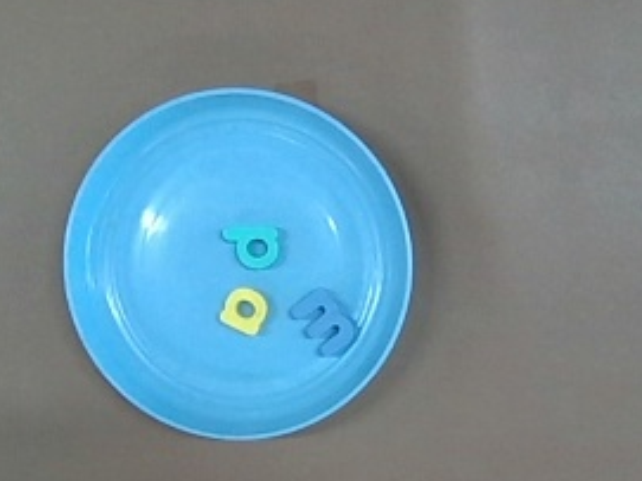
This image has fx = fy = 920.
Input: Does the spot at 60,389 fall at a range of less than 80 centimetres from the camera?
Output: Yes.
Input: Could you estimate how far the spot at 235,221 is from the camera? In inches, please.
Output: 21.2 inches from the camera.
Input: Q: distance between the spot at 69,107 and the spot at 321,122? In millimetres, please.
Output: The distance is about 150 millimetres.
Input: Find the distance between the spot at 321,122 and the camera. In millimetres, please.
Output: The depth is 522 millimetres.
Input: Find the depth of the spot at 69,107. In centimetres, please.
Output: Approximately 55.2 centimetres.
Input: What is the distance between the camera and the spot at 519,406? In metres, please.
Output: The camera is 0.533 metres from the spot at 519,406.
